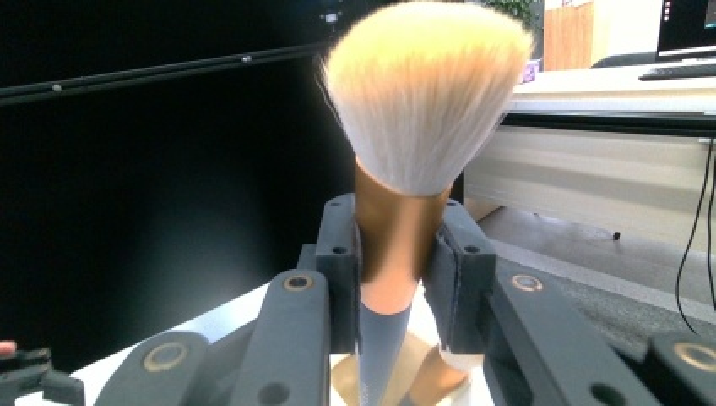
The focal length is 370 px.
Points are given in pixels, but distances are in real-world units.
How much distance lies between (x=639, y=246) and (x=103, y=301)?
1.990 metres

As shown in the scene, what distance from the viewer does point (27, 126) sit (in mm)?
926

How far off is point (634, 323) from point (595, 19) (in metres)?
1.428

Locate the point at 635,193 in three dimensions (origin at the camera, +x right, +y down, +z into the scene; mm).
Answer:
(895, -27, 1171)

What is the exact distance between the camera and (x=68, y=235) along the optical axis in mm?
1018

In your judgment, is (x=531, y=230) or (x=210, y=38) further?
(x=531, y=230)

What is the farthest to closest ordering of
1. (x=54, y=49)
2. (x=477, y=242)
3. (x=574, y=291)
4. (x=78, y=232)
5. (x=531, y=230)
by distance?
1. (x=531, y=230)
2. (x=574, y=291)
3. (x=78, y=232)
4. (x=54, y=49)
5. (x=477, y=242)

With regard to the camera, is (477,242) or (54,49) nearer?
(477,242)

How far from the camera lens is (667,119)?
2.458 ft

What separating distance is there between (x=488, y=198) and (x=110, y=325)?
4.955 feet

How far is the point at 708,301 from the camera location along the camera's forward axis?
1.184 meters

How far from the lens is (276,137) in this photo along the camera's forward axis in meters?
1.250

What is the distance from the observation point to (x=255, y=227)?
4.175ft

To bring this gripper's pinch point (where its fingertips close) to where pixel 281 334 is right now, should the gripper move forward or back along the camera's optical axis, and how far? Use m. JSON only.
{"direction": "back", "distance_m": 0.054}

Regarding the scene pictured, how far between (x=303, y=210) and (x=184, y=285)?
18.24 inches

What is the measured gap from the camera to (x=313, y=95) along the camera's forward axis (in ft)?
4.249

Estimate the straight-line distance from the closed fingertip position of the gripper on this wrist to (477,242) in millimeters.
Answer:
36

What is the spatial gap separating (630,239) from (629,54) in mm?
900

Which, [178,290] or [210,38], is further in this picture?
[178,290]

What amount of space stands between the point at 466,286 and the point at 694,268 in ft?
5.090

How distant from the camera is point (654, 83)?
109.5 cm

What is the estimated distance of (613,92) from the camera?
1104mm

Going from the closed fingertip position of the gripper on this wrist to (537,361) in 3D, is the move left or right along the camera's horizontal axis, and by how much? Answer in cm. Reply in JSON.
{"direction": "right", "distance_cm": 1.7}

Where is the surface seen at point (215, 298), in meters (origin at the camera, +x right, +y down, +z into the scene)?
(-0.489, 0.331, 1.257)

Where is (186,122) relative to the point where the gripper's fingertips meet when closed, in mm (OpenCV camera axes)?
(-526, -247, 994)

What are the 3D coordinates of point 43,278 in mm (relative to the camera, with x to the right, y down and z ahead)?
(-875, 212, 1012)

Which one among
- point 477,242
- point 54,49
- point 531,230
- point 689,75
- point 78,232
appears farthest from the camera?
point 531,230
